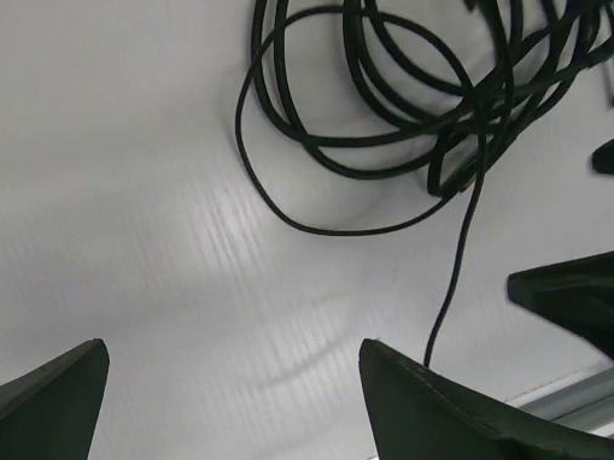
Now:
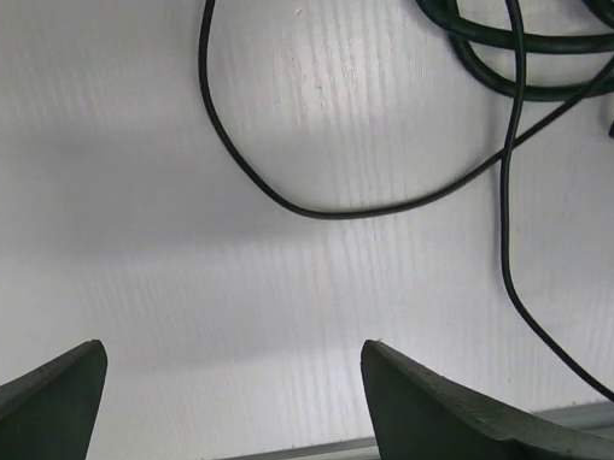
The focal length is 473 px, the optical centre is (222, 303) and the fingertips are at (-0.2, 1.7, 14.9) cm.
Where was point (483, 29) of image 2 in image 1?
[325, 139]
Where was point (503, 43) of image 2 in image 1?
[341, 145]
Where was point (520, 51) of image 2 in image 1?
[351, 147]
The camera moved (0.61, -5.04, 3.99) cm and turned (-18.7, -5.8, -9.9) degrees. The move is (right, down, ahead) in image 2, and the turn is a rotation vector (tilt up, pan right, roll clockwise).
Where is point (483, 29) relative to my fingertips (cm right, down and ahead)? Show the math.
Same point in image 1: (325, 139)
Lens distortion: too large to triangulate
Depth ≈ 15.2 cm
Right of the camera ≈ 8.8 cm
Down from the camera ≈ -9.2 cm
From the fingertips = (right, down, depth) - fingertips = (8.8, -9.2, 15.2) - (-0.2, 1.7, 14.9) = (9.0, -10.9, 0.3) cm
Between the fingers? no
